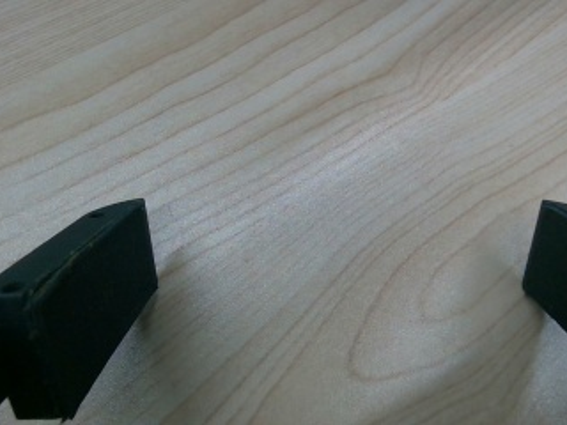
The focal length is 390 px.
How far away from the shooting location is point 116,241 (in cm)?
7.1

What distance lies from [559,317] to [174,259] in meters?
0.09

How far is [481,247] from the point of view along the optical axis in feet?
0.35

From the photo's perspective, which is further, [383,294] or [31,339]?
[383,294]

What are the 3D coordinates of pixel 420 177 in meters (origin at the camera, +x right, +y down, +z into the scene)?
(0.042, -0.010, 0.114)

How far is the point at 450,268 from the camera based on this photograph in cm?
10.3

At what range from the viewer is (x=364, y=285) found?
10.3 centimetres

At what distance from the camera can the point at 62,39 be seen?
146mm

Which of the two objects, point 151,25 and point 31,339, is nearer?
point 31,339

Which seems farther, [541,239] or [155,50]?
[155,50]

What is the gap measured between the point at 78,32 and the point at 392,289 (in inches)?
5.68

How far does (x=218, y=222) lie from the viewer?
112 mm

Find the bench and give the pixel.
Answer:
(305, 133)

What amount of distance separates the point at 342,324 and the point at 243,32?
0.11 metres

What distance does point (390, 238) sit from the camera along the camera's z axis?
10.8 cm

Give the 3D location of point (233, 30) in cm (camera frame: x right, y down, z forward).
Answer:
(-1.8, -6.6, 14.0)

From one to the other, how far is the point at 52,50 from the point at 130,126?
4.9cm

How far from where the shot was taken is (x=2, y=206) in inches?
4.64
